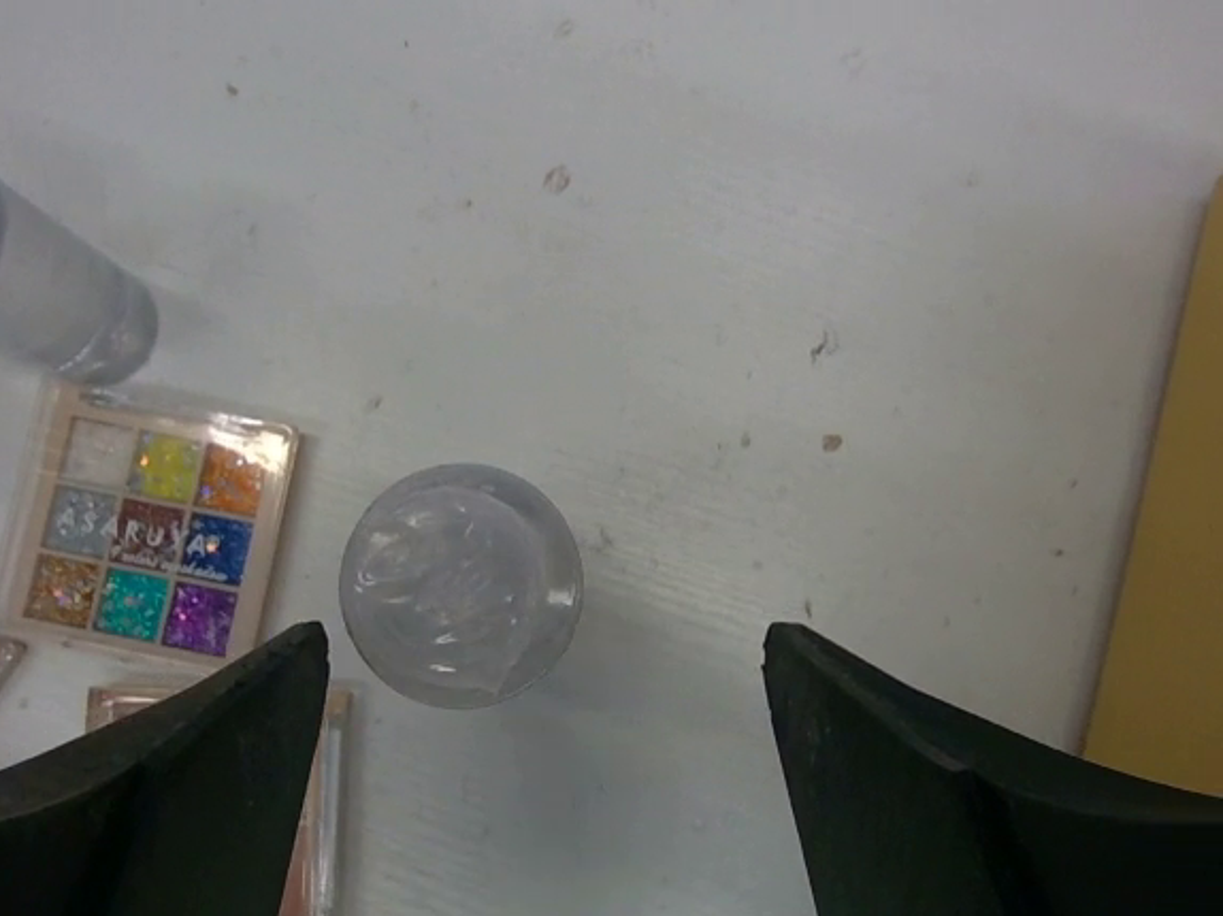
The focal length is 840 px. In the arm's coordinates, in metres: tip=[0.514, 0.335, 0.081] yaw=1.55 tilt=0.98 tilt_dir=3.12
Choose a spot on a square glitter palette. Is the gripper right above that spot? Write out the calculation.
Square glitter palette: at (150, 525)
Going straight down, the gripper lands at: (540, 648)
Error right in the image: about -0.107 m
Error up in the image: about 0.033 m
Image right, in the arm's axes = (cos(yaw), sin(yaw)) = (cos(1.55), sin(1.55)) = (0.021, 1.000)
Image up, in the arm's axes = (-sin(yaw), cos(yaw)) = (-1.000, 0.021)
Move = error right * image right + error up * image up = -0.107 * (0.021, 1.000) + 0.033 * (-1.000, 0.021) = (-0.035, -0.106) m
Target = tip + move = (0.514, 0.335) + (-0.035, -0.106) = (0.479, 0.229) m
Length of the move = sqrt((-0.035)^2 + (-0.106)^2) = 0.112 m
Lined up (within 0.02 m)? 0.112 >= 0.02, so no
